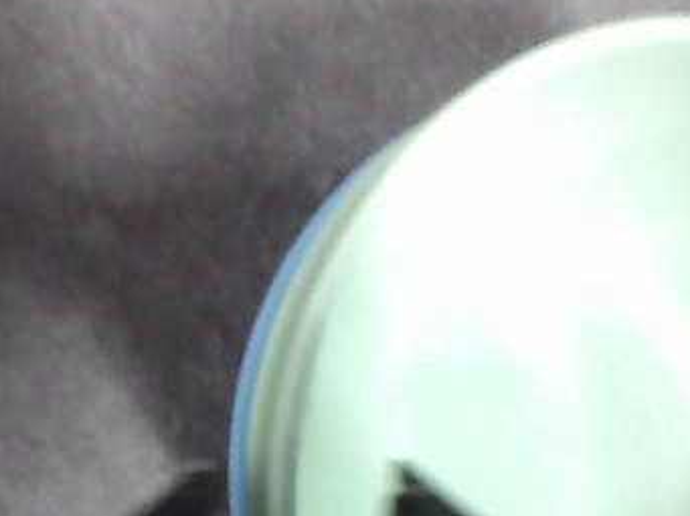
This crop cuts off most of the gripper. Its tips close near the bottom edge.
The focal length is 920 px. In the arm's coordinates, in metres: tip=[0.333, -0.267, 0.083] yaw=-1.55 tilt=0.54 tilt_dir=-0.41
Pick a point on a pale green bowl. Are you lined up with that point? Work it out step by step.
Pale green bowl: at (624, 296)
Going straight down, the gripper lands at: (302, 492)
Gap right in the picture ≈ 0.082 m
Gap up in the picture ≈ 0.037 m
Picture right, in the arm's axes = (cos(yaw), sin(yaw)) = (cos(-1.55), sin(-1.55)) = (0.021, -1.000)
Picture up, in the arm's axes = (-sin(yaw), cos(yaw)) = (1.000, 0.021)
Move = gap right × picture right + gap up × picture up = 0.082 × (0.021, -1.000) + 0.037 × (1.000, 0.021) = (0.039, -0.081) m
Target = tip + move = (0.333, -0.267) + (0.039, -0.081) = (0.372, -0.348) m
Length of the move = √(0.039² + (-0.081)²) = 0.090 m
Lined up (within 0.02 m)? 0.090 ≥ 0.02, so no
